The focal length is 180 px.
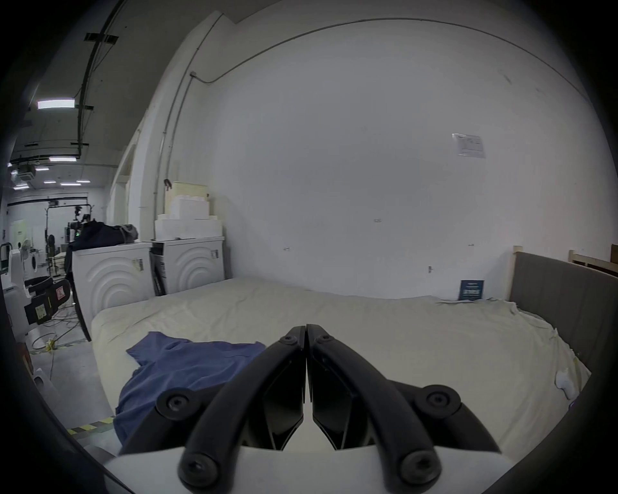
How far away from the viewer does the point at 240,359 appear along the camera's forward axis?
18.16 inches

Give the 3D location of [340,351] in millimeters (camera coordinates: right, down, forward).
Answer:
(14, 47, 74)

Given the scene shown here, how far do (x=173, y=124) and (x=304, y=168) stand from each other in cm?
188.3

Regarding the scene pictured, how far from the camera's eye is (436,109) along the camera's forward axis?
30.96 inches

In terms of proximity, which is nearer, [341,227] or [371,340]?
[371,340]

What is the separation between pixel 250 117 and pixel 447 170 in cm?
170.3

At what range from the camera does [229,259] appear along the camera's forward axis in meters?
1.633

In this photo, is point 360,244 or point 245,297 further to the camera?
point 360,244

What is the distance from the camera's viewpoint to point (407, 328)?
62.2cm

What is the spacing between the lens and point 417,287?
977mm

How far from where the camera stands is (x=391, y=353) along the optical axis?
48.6 centimetres

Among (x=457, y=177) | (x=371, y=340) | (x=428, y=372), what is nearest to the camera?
(x=428, y=372)

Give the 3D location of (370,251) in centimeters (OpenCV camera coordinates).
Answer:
(38.0, 2.6, 109.2)

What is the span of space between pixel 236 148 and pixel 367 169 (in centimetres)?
124.5

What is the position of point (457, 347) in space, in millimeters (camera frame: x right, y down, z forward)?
(504, 340, 427)

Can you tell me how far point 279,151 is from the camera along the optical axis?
1308mm

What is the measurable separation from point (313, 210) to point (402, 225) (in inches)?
23.46

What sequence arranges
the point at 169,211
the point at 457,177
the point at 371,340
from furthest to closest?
1. the point at 169,211
2. the point at 457,177
3. the point at 371,340

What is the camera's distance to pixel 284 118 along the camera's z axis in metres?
1.267

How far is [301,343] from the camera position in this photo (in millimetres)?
85

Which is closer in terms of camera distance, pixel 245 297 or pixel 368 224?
pixel 245 297

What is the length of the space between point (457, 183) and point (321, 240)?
38.09 inches

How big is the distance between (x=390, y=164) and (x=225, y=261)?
1614mm
